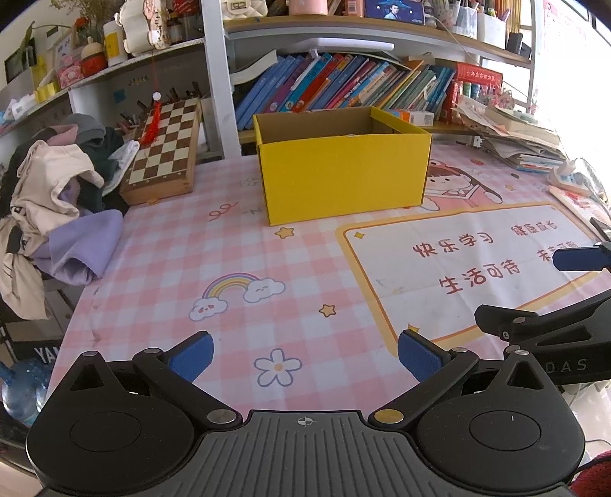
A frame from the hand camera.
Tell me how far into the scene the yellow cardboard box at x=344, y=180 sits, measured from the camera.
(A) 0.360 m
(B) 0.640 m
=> A
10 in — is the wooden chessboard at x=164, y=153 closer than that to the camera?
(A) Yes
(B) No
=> B
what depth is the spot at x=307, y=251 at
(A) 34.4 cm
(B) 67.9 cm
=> A
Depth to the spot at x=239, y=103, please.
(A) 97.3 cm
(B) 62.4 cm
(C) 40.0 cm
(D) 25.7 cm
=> B
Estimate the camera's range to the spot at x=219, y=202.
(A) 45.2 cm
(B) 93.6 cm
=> A
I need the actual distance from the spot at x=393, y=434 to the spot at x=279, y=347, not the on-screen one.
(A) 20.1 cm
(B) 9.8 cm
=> A
